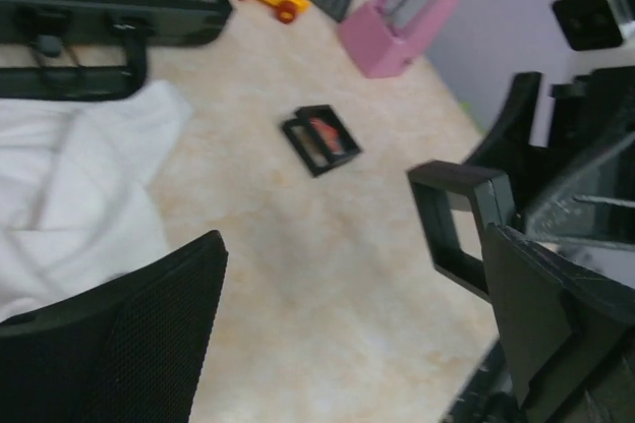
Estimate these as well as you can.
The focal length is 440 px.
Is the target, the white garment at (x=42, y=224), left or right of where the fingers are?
Left.
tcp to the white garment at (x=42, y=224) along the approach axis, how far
It's 3.0 in.
